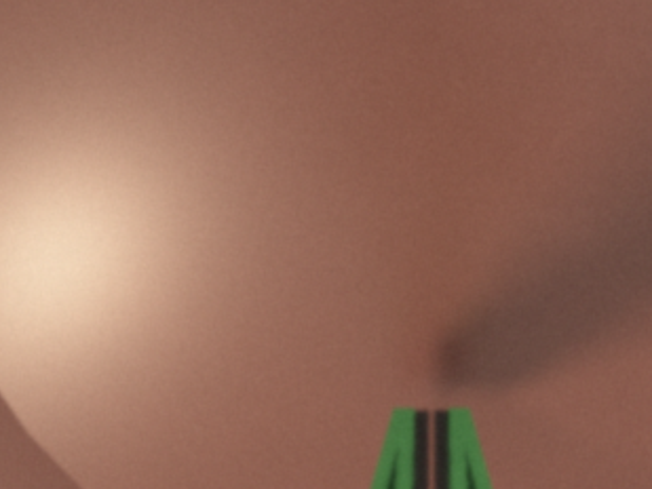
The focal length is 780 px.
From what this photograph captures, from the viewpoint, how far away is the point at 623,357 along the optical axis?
0.345 ft

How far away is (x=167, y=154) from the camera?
0.325ft

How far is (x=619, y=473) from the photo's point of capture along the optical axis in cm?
11.6

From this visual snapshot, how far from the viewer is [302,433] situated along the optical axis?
119 millimetres

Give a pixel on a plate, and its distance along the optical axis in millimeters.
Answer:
(446,175), 95 millimeters

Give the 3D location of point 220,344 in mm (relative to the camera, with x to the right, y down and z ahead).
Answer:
(-14, 14, 113)

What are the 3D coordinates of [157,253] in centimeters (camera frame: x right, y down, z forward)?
(-2.2, 0.1, 10.6)

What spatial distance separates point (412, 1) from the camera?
0.09m

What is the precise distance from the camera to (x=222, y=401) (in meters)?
0.12

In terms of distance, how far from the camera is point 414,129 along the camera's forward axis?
0.305 feet

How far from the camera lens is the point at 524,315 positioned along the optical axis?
104mm

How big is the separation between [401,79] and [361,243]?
0.074ft
